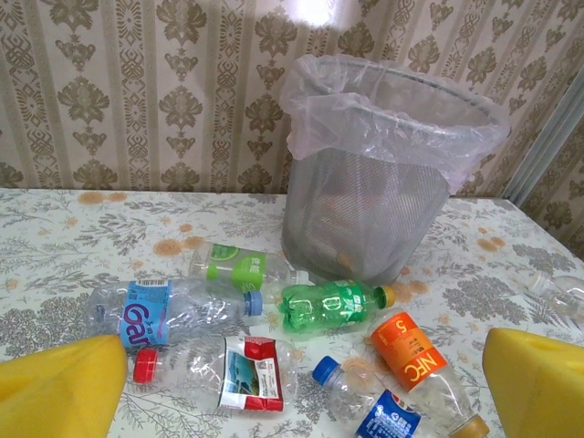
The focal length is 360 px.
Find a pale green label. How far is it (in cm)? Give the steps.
Location: (234, 264)
Edges: (209, 263), (263, 274)
Size in the image = √((263 − 209)² + (274 − 263)²) = 55 px
Real size ≈ 7.1 cm
Distance = focal length × real size ÷ size in the image = 360 × 7.1 ÷ 55 = 46.5 cm
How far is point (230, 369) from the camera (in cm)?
36.2
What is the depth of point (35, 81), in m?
0.50
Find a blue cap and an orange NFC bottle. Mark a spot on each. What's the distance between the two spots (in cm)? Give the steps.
Blue cap: at (327, 365), depth ≈ 38.8 cm
Orange NFC bottle: at (414, 360), depth ≈ 40.4 cm
Offset in the image plane ≈ 10.2 cm
Depth offset = 40.4 − 38.8 = 1.6 cm
Total distance = √(offset in the image plane² + depth offset²) = √(10.2² + 1.6²) = 10.3 cm
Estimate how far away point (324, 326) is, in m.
0.45
